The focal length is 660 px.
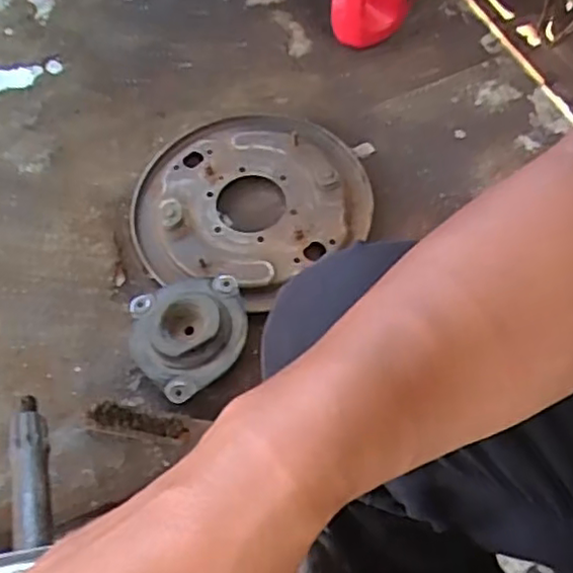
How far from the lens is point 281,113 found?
3.010 ft

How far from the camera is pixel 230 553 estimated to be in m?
0.186

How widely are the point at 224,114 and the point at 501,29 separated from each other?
44.0cm

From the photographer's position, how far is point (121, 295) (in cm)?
80.9

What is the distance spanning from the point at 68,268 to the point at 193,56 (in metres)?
0.385

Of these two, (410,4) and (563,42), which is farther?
(410,4)

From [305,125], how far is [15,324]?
0.455 m

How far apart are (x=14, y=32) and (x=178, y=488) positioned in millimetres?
1014

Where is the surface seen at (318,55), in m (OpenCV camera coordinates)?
(0.048, -0.347, 0.993)

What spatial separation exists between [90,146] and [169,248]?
0.231 meters

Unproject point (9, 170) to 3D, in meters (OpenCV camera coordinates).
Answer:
(-0.382, -0.160, 0.900)

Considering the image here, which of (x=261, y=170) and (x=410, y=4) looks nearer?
(x=261, y=170)

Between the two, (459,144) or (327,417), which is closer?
(327,417)

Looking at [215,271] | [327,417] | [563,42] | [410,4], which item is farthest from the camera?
[410,4]

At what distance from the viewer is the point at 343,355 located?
0.231 meters

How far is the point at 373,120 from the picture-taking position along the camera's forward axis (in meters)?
0.915

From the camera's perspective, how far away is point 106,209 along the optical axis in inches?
34.32

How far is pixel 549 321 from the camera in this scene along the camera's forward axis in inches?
9.91

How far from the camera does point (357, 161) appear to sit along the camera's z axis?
87.9 cm

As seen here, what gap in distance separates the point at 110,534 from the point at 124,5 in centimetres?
99.6

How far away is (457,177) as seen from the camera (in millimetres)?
879

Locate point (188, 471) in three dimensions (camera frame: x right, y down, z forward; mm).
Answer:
(-31, 59, 208)

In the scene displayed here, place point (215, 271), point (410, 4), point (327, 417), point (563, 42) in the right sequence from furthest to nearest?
point (410, 4), point (563, 42), point (215, 271), point (327, 417)
